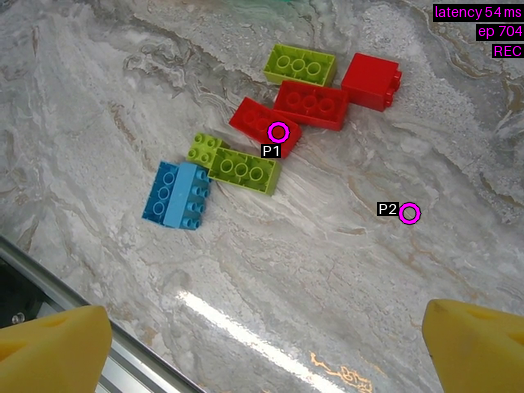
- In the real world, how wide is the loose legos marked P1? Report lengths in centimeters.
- about 3.4 cm
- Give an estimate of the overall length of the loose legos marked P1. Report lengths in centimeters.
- about 6.7 cm
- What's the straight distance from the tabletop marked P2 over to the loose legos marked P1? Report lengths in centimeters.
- about 13.6 cm
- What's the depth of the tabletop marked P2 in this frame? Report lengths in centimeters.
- about 27.0 cm
